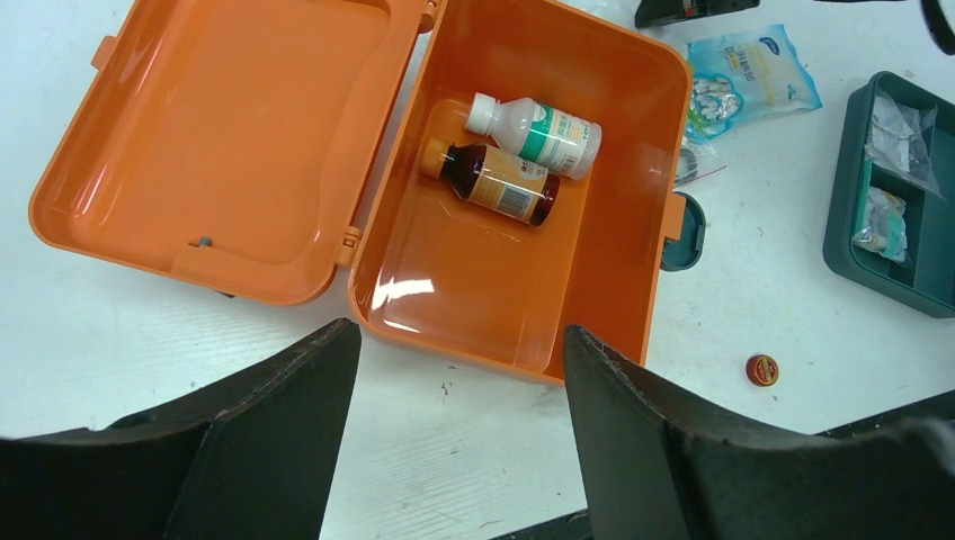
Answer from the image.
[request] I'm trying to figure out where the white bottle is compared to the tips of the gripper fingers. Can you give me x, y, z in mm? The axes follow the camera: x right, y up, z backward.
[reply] [50, 123, -208]
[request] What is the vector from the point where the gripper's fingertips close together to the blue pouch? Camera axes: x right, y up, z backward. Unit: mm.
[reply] [260, 193, -291]
